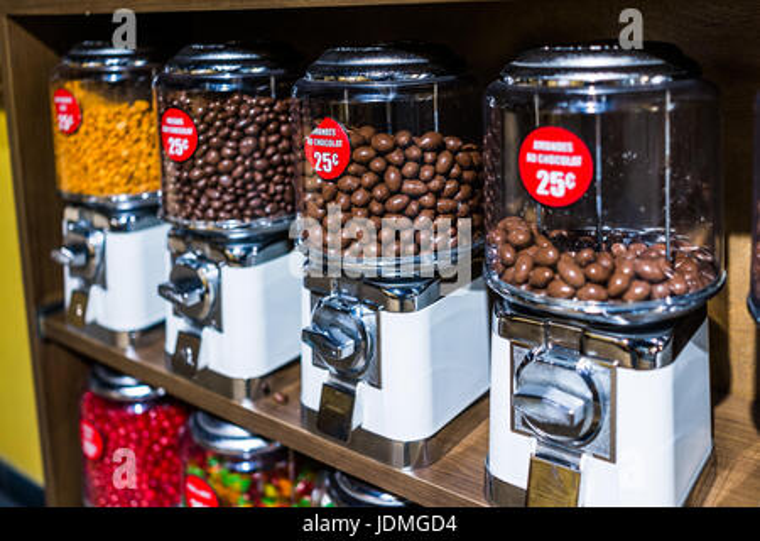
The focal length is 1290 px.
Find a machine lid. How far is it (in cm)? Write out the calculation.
Pixel: (600, 66)
Endpoints: (502, 70), (696, 65)
Size in pixels = √((696 - 502)² + (70 - 65)²) = 194 px
Actual size ≈ 15.3 cm
Depth = focal length × actual size / size in pixels = 1290 × 15.3 / 194 = 101.7 cm
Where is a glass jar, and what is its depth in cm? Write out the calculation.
Pixel: (603, 183)
Endpoints: (586, 48), (624, 322)
Size in pixels = √((624 - 586)² + (322 - 48)²) = 277 px
Actual size ≈ 22.4 cm
Depth = focal length × actual size / size in pixels = 1290 × 22.4 / 277 = 104.3 cm
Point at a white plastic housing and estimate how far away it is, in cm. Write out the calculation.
Pixel: (639, 428)
Endpoints: (490, 440), (710, 426)
Size in pixels = √((710 - 490)² + (440 - 426)²) = 220 px
Actual size ≈ 17.9 cm
Depth = focal length × actual size / size in pixels = 1290 × 17.9 / 220 = 105.0 cm
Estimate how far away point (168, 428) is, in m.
1.565
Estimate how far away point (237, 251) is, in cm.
132.5
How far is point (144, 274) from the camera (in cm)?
149.5
